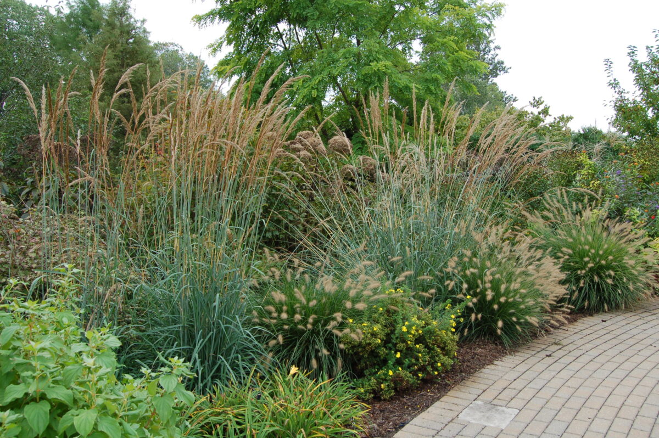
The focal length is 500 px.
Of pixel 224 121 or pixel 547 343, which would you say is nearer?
pixel 224 121

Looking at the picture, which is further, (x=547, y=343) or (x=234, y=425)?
(x=547, y=343)

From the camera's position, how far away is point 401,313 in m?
3.95

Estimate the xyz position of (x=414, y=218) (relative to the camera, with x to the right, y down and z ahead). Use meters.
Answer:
(0.89, 0.00, 5.26)

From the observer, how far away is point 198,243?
11.5 feet

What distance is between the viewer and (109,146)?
3.74m

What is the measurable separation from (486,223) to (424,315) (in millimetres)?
2543

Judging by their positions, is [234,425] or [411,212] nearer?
[234,425]

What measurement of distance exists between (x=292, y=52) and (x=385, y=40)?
2558 mm

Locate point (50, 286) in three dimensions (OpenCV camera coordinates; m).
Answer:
(-1.99, 0.48, 3.59)

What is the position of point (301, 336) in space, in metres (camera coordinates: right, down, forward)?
(-0.21, 0.87, 3.73)

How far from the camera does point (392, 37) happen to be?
14.1m

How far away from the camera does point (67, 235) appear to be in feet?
11.1

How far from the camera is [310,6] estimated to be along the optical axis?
12961 millimetres

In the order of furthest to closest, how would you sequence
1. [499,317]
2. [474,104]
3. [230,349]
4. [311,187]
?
[474,104] → [311,187] → [499,317] → [230,349]

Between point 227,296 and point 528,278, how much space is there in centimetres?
307

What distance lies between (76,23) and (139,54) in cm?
952

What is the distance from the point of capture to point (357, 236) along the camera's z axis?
541 centimetres

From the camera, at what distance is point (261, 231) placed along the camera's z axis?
6.02 m

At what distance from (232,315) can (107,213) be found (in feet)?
3.85

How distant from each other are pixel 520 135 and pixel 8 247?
5.33 metres

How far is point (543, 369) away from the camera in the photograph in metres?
4.17

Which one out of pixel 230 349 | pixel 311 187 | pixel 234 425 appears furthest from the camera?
pixel 311 187
